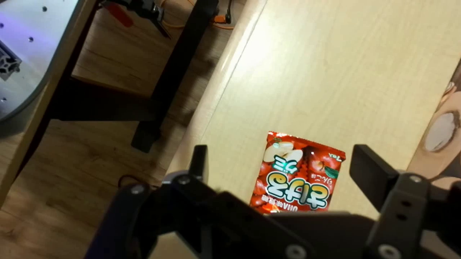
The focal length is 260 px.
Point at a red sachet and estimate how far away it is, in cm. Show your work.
Location: (298, 174)
Opposite edges: (259, 169), (334, 189)
Apparent span = sqrt((334 - 259)^2 + (189 - 169)^2) = 78 px
Real span ≈ 9.3 cm
Depth = focal length * real span / apparent span = 260 * 9.3 / 78 = 31.0 cm
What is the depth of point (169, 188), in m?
0.114
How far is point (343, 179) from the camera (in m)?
0.338
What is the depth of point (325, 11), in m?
0.336
